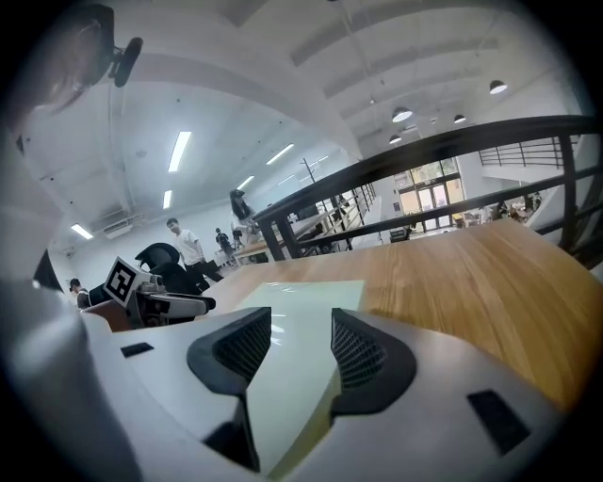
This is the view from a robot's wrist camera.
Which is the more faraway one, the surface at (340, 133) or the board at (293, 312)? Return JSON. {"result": "surface at (340, 133)"}
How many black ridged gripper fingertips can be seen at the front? There are two black ridged fingertips.
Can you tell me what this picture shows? A fisheye view from a gripper shows its two black-tipped fingers over a pale green sheet on a wooden table, with a dark railing and people in a large white room behind.
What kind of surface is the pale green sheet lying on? It is lying on a light brown wooden tabletop.
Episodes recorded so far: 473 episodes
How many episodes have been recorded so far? 473 episodes
